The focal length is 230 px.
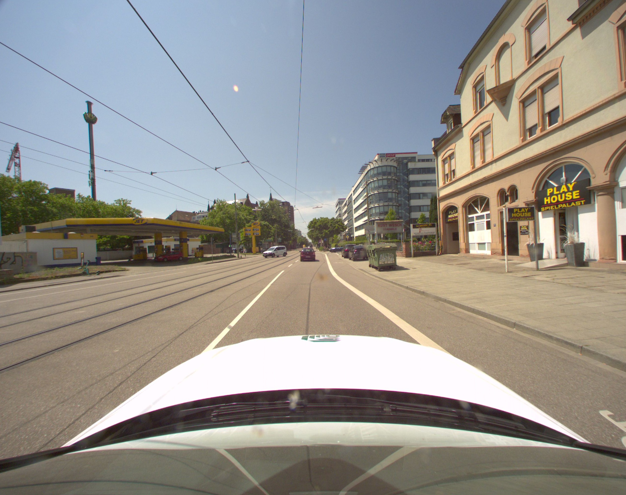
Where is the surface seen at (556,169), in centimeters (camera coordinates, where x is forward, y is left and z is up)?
(1023, -1043, 330)

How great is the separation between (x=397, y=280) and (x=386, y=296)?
2.58 m

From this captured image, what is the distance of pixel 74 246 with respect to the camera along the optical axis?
83.2ft

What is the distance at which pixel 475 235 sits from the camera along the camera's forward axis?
16.2 metres

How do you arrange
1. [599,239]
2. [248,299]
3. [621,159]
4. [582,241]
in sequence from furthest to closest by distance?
[582,241]
[599,239]
[621,159]
[248,299]

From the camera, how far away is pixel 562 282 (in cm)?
673

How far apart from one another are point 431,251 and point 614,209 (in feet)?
41.4

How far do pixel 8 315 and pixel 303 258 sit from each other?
19.1 m

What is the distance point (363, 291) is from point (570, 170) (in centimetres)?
1007

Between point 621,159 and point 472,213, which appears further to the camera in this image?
point 472,213

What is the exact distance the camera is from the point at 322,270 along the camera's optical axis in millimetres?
14905

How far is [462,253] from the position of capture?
17.1m

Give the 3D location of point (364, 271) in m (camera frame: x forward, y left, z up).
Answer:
(13.91, -2.80, -1.48)

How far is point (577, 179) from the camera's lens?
934cm

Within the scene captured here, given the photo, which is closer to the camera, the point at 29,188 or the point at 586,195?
the point at 586,195

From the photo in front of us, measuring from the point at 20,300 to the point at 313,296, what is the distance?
1098 centimetres

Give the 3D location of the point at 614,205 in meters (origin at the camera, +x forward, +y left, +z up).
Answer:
(8.13, -10.29, 1.41)

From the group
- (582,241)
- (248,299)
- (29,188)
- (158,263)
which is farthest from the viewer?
(29,188)

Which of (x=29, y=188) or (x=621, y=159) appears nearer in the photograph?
(x=621, y=159)

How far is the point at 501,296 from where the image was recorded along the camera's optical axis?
595 cm

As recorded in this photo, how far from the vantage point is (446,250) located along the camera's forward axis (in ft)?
66.2

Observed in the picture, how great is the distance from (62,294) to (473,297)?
15.1 meters

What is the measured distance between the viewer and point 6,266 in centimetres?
1810
